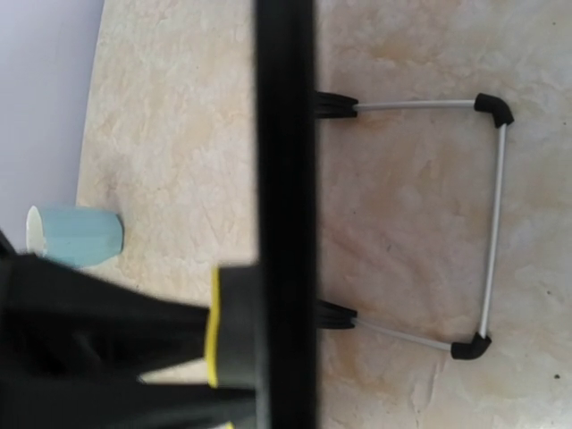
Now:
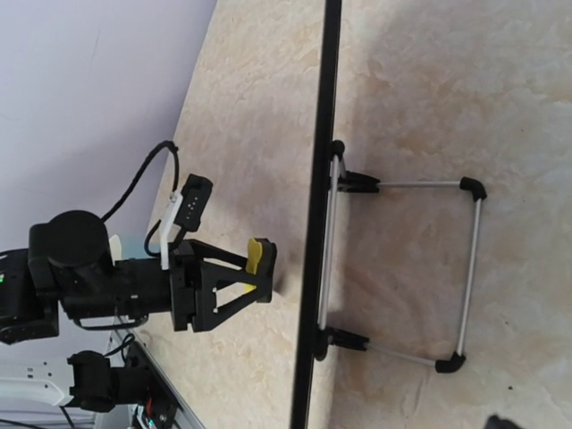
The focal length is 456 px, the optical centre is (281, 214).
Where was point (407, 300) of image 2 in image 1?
[406, 264]
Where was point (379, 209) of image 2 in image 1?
[355, 143]
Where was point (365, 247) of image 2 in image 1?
[342, 195]
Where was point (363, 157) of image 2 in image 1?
[326, 75]
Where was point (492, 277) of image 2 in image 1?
[524, 231]
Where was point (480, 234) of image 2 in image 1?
[503, 172]
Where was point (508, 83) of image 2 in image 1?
out of view
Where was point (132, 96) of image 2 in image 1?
[36, 34]
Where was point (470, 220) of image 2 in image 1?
[487, 153]
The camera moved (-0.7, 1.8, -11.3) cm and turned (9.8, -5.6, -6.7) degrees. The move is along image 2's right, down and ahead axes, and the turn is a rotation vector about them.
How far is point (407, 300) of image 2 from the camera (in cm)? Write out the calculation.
In image 1: (406, 264)
Lens distortion: small
Without the rotation = (406, 264) rotated by (-9.8, 5.6, 6.7) degrees = (449, 366)
Disparity in y = 366 - 300 = 66 px
Pixels from centre = 366 - 214 = 152 px
Depth = (focal length * move down - pixels from centre * move ahead) / disparity = (456 * 1.8 - 152 * (-11.3)) / 66 = (820.8 - (-1717.6)) / 66 = 2538.4 / 66 = 38.5 cm
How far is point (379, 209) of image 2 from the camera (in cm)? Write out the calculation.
In image 1: (355, 143)
Lens distortion: small
Without the rotation = (355, 143) rotated by (-9.8, 5.6, 6.7) degrees = (404, 233)
Disparity in x = 404 - 379 = 25 px
Pixels from centre = 404 - 281 = 123 px
Depth = (focal length * move right - pixels from centre * move ahead) / disparity = (456 * (-0.7) - 123 * (-11.3)) / 25 = (-319.2 - (-1389.9)) / 25 = 1070.7 / 25 = 42.8 cm
